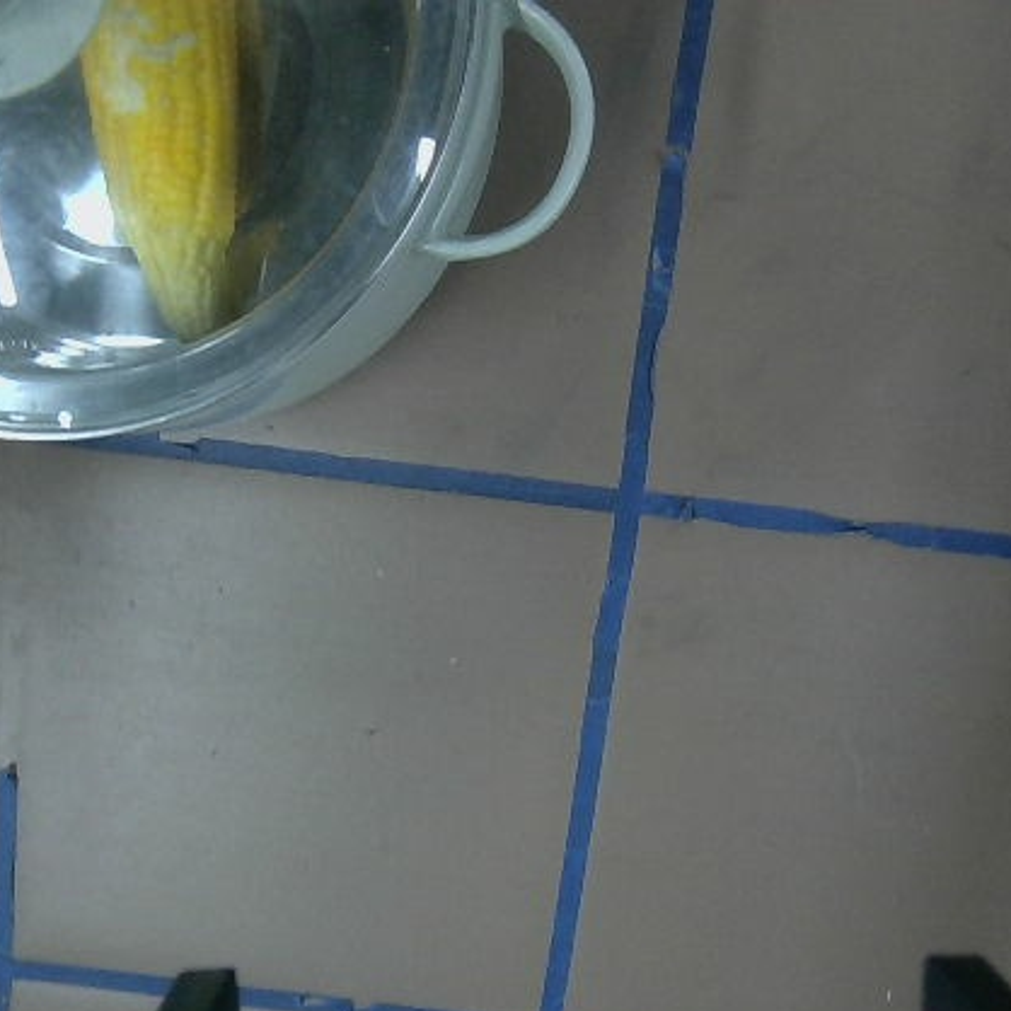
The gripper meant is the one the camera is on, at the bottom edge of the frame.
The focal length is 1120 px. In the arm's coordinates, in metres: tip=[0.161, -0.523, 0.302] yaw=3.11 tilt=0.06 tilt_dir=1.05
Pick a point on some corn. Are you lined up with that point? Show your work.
Corn: at (160, 59)
Going straight down, the gripper lands at: (543, 616)
Gap right in the image ≈ -0.113 m
Gap up in the image ≈ 0.188 m
Image right, in the arm's axes = (cos(yaw), sin(yaw)) = (cos(3.11), sin(3.11)) = (-1.000, 0.032)
Image up, in the arm's axes = (-sin(yaw), cos(yaw)) = (-0.032, -1.000)
Move = gap right × image right + gap up × image up = -0.113 × (-1.000, 0.032) + 0.188 × (-0.032, -1.000) = (0.107, -0.192) m
Goal = tip + move = (0.161, -0.523) + (0.107, -0.192) = (0.268, -0.715) m
Length of the move = √(0.107² + (-0.192)²) = 0.220 m
Lined up (within 0.02 m)? 0.220 ≥ 0.02, so no
